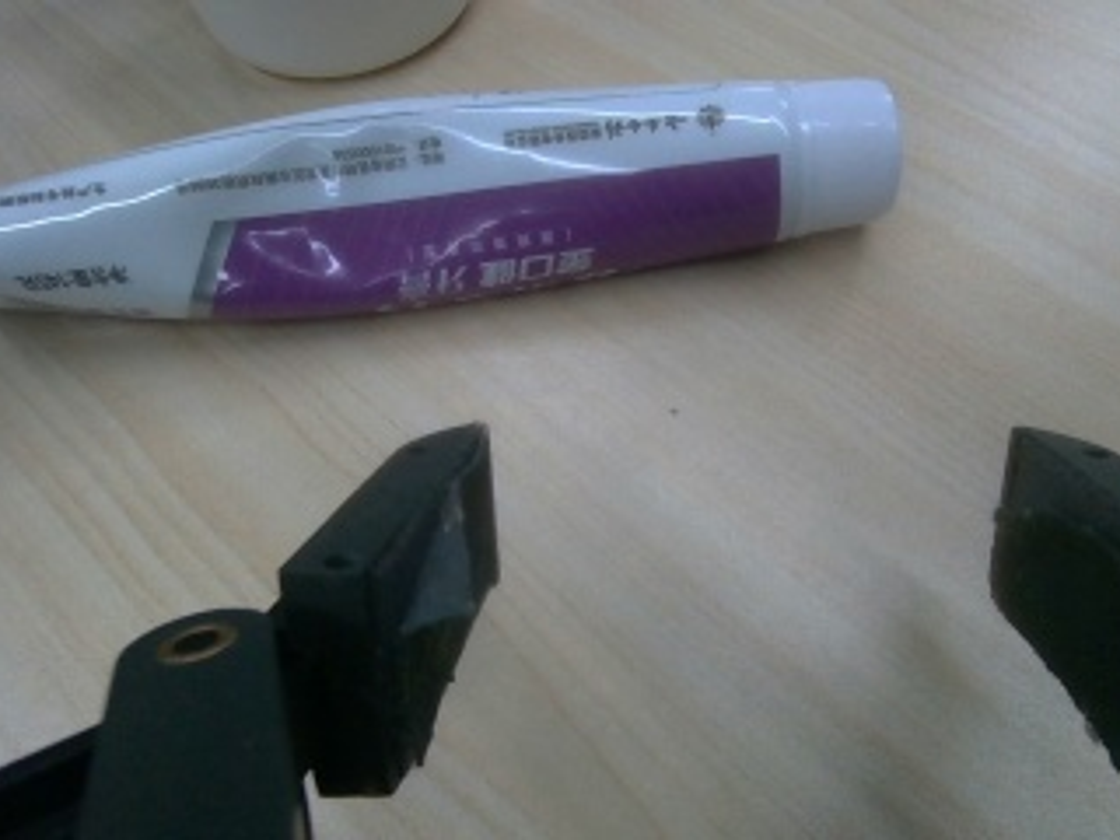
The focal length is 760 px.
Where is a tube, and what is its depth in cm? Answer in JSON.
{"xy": [414, 201], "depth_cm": 14.0}
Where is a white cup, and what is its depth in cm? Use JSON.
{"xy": [316, 40], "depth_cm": 18.6}
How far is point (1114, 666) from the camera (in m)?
0.073
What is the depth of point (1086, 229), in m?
0.162
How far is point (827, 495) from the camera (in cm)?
13.7
